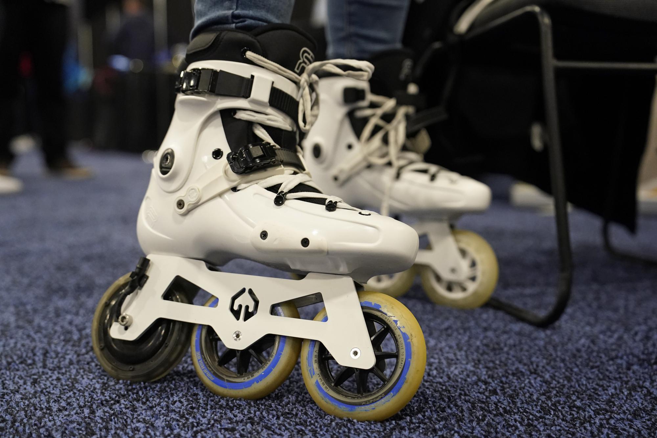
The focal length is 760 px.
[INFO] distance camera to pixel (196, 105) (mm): 780
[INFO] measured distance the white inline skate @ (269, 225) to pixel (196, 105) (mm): 155
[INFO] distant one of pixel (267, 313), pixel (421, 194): pixel (421, 194)
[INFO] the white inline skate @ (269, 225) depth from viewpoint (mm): 726
